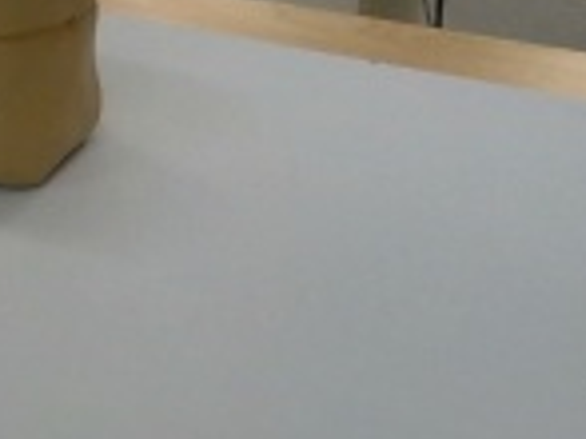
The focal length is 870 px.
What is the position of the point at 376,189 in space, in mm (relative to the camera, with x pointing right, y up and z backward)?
(27, 10, -307)

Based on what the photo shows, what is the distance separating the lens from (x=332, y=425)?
0.217 meters

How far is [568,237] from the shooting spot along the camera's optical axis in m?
0.292

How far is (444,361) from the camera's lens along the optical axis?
24.0 centimetres

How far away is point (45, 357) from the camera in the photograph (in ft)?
0.740

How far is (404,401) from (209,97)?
173mm

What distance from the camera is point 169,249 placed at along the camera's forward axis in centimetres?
27.0

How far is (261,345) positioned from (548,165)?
14.2cm

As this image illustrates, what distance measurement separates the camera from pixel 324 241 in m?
0.279

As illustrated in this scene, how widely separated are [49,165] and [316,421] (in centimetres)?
13.8

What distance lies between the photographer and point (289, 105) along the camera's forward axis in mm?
357

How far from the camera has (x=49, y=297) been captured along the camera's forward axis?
0.246 metres

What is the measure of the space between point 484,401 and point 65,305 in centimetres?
11.5

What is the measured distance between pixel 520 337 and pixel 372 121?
126 mm

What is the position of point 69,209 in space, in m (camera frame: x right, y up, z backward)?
(-0.075, 0.003, -0.284)

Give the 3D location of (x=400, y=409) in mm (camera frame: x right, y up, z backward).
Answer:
(26, -47, -224)

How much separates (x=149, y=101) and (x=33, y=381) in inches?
6.36

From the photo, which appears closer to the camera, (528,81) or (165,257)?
(165,257)

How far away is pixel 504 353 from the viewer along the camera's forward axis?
9.60 inches
